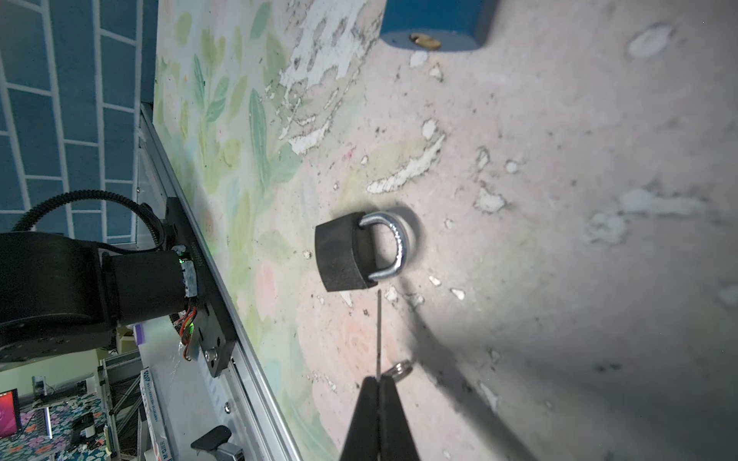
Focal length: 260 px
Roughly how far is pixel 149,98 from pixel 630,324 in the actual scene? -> 58.4 centimetres
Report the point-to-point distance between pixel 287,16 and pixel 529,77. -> 14.0 centimetres
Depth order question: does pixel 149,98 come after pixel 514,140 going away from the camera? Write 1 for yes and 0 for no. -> 1
